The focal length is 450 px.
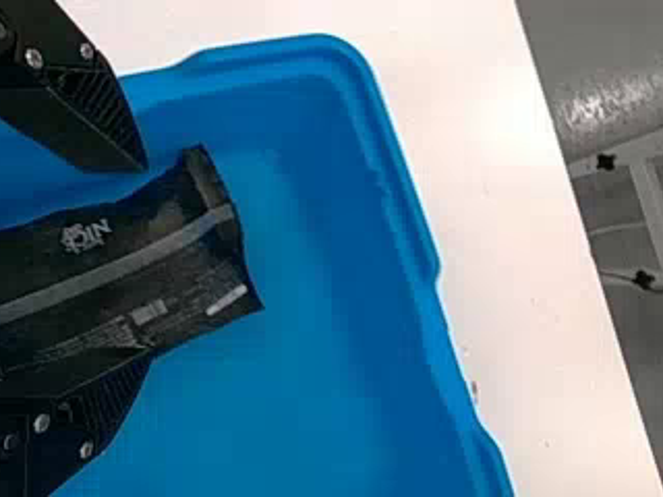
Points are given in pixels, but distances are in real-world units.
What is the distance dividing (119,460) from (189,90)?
0.18 m

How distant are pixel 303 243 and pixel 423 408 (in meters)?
0.11

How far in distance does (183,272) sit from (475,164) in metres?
0.21

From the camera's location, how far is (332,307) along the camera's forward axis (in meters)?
0.27

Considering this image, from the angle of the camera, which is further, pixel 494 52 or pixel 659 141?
pixel 659 141

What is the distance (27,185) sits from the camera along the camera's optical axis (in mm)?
188

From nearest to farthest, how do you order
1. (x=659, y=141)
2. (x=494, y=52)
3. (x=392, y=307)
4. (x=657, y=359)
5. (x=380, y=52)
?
(x=392, y=307), (x=380, y=52), (x=494, y=52), (x=659, y=141), (x=657, y=359)

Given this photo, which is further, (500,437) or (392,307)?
(500,437)

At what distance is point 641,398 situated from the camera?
1478 millimetres

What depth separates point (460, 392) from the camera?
0.713ft

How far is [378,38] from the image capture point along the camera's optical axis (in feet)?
0.96

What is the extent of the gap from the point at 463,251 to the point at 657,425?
1.63 metres

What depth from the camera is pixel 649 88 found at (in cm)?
163.4

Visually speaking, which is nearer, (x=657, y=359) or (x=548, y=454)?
(x=548, y=454)

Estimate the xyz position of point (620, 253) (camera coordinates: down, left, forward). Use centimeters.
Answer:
(1.6, -92.8, 148.4)

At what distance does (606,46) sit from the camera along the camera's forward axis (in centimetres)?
157.1

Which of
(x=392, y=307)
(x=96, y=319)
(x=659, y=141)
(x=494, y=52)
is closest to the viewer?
(x=96, y=319)

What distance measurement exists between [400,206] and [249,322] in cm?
10.5

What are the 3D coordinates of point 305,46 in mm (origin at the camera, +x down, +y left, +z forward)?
(-88, 11, 193)

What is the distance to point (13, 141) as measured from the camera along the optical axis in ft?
0.52

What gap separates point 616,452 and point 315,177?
0.32 meters

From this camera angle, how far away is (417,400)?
0.766ft

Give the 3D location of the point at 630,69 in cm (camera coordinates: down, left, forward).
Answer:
(-62.8, -104.4, 160.9)
